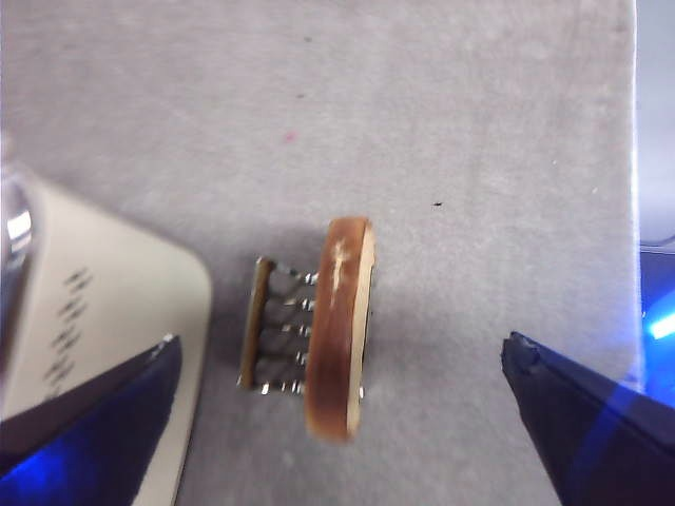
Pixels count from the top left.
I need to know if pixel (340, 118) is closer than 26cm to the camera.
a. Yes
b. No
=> b.
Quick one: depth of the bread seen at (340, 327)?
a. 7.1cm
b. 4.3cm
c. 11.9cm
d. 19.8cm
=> d.
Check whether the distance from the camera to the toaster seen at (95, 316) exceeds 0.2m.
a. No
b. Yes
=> b.
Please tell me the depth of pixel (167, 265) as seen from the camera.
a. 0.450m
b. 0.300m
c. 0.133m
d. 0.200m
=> b.
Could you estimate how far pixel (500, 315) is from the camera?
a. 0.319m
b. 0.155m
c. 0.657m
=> a.
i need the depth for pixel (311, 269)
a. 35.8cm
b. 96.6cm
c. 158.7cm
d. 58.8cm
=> a.
